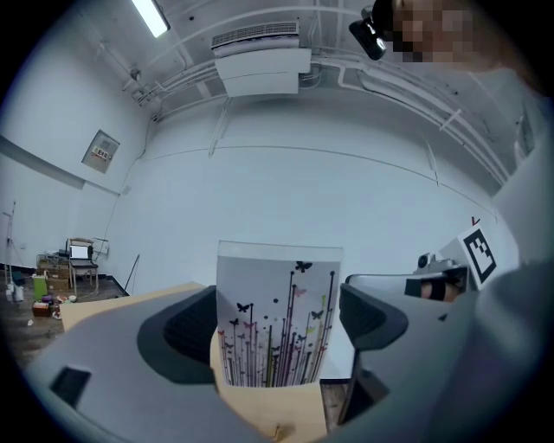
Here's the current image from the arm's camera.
Question: Give an estimate of the distance between the surface at 222,135 and the surface at 204,263. Give it in m.
Answer: 1.44 m.

Question: How far is the surface at 222,135 from me, looking through this camera in m?
Answer: 1.34 m.

Question: Estimate the distance from the camera to the surface at 217,144. Give it in m.
Answer: 1.27 m.

Question: For this image, determine the depth of the surface at 170,128. Give it in m.
Answer: 1.54 m.

Question: How much farther from the viewer is the surface at 229,113 than the surface at 357,163 in m?
Answer: 0.38 m.

Question: Guess how far the surface at 204,263 is from the lens. Give it in m.
Answer: 1.03 m.

Question: Can you tell how far the surface at 242,203 is from the camera in m?
Answer: 1.09 m.

Question: Measure the straight-line distance from the surface at 170,128 to the surface at 229,113. Give it in m.
Answer: 1.16 m.

